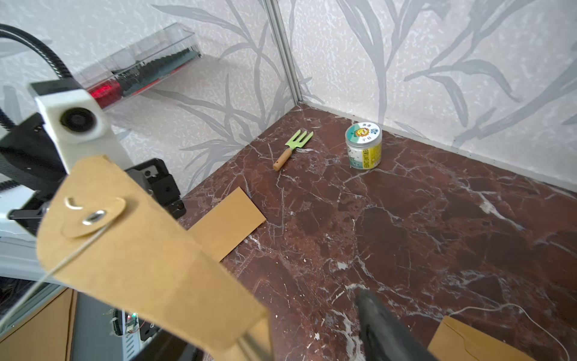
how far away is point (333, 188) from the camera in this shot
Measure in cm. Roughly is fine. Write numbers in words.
fifty-three centimetres

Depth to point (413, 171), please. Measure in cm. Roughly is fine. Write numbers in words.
forty-nine centimetres

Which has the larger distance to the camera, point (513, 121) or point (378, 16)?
point (378, 16)

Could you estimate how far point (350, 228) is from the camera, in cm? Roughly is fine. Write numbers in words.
forty-five centimetres

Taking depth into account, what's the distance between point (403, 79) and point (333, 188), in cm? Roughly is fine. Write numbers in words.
thirty-one centimetres

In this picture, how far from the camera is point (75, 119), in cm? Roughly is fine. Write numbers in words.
sixteen centimetres

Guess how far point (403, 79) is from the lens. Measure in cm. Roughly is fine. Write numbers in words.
fifty-two centimetres

